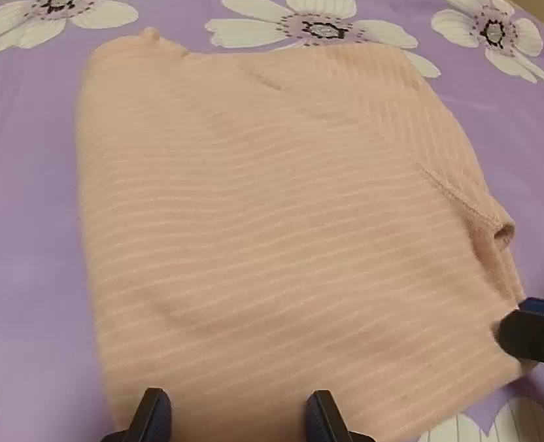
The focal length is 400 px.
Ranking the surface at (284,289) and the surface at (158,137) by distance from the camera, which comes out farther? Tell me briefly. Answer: The surface at (158,137) is further.
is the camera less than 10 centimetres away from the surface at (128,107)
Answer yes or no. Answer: No
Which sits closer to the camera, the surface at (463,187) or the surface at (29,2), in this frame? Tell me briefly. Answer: The closer one is the surface at (463,187).
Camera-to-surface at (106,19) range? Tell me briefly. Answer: Estimated at 36.2 centimetres.
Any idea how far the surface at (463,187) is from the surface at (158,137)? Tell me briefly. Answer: My estimate is 13.9 centimetres.
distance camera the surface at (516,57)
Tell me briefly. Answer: It's roughly 51.2 centimetres from the lens.
